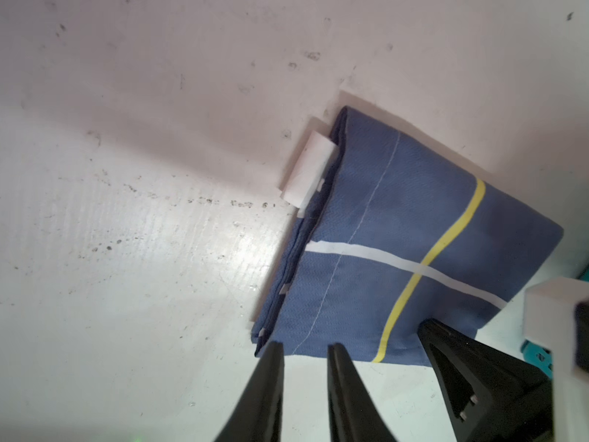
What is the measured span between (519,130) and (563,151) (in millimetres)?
55

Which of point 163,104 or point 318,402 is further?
point 318,402

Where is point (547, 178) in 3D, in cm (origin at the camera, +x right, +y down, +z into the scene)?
(20.3, -3.2, 18.9)

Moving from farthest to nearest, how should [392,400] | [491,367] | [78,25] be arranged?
[392,400] > [491,367] > [78,25]

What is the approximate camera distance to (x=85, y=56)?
0.105 metres

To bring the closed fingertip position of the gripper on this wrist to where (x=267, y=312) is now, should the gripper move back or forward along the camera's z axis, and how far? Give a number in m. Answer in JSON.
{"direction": "forward", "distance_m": 0.078}

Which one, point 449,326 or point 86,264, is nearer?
point 86,264

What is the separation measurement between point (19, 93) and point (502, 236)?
0.299 m

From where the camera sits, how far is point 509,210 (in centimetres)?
18.3

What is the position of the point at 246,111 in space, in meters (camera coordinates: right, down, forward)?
(-0.024, -0.052, 0.125)

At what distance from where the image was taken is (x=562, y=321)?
118 mm

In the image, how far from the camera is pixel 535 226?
19.1cm

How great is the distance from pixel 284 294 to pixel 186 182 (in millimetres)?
89

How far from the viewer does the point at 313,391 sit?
0.223 m

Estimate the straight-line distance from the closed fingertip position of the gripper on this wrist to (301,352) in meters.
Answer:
0.105

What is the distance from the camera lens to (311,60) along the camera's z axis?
0.123 metres

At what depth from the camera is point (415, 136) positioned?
150 millimetres

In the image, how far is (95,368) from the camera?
0.534 feet

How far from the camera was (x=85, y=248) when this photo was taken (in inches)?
5.26

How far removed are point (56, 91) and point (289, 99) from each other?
10.0cm

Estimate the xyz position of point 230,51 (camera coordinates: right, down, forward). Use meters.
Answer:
(-0.029, -0.073, 0.114)

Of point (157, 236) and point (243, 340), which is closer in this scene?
point (157, 236)

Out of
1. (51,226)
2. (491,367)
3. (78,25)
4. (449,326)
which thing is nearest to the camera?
(78,25)

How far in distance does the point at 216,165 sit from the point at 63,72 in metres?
0.068

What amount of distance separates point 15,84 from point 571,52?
30.3 cm

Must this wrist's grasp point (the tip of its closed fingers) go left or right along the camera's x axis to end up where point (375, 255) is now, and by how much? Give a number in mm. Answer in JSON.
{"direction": "right", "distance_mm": 53}

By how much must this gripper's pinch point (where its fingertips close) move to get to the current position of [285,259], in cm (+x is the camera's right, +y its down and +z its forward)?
(-1.0, -2.6, 6.5)
